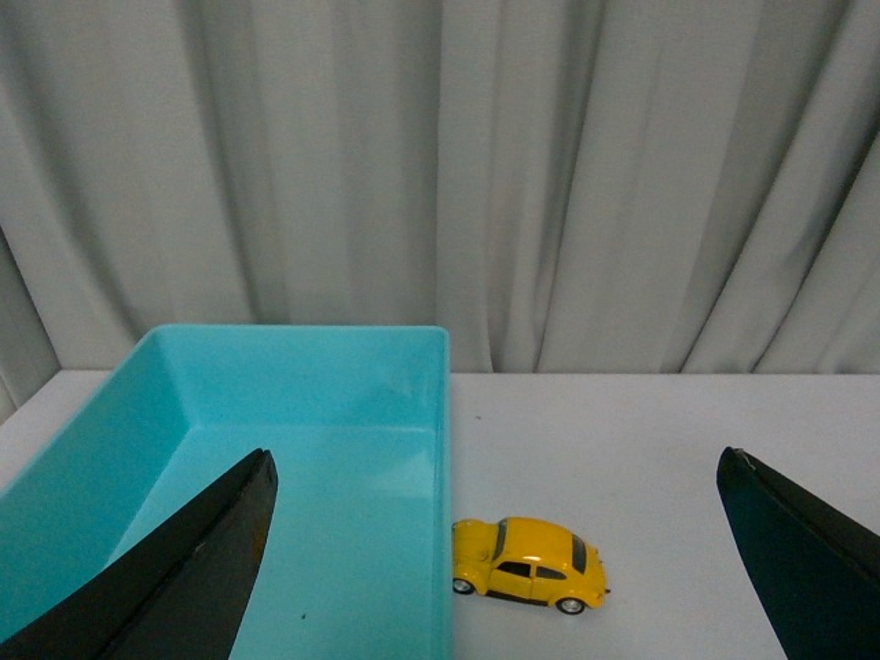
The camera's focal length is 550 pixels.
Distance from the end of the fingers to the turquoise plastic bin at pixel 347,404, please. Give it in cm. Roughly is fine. 39 centimeters
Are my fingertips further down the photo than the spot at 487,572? no
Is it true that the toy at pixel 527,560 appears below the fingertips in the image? yes
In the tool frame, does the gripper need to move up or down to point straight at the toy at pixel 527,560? down
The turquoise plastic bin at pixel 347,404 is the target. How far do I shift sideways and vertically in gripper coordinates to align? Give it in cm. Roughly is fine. 9 centimeters to the left, then 22 centimeters down
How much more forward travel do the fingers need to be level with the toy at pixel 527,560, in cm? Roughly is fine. 14 centimeters
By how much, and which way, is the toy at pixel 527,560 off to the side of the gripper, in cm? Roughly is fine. 5 centimeters to the right
